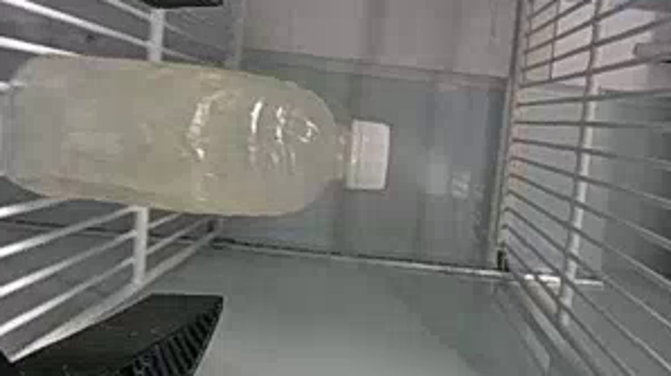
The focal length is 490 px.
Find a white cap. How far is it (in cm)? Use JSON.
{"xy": [365, 178], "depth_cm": 21.5}
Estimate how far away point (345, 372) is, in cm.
26.3
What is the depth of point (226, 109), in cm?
19.9
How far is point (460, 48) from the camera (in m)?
0.48
